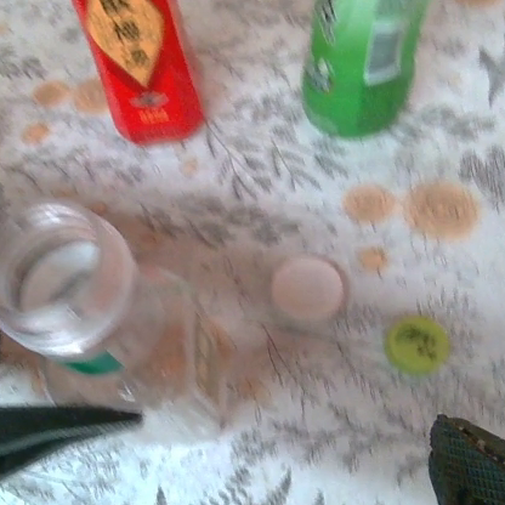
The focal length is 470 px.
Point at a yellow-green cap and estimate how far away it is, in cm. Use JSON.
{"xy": [416, 345], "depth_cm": 24.2}
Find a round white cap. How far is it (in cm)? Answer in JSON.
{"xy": [308, 290], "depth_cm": 26.3}
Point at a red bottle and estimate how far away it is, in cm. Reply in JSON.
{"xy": [135, 60], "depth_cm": 26.4}
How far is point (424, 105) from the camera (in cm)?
31.2
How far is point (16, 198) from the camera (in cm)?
33.6
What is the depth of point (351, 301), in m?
0.27
